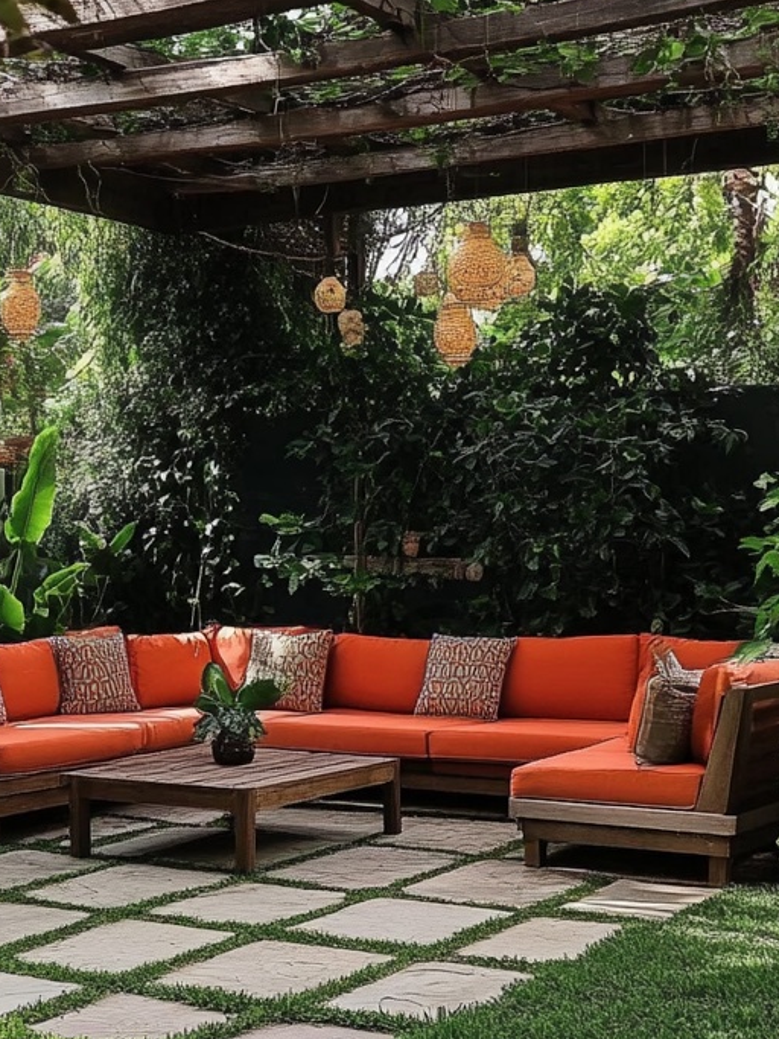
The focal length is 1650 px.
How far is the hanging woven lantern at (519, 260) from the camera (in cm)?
797.3
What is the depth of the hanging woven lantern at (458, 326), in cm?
852.3
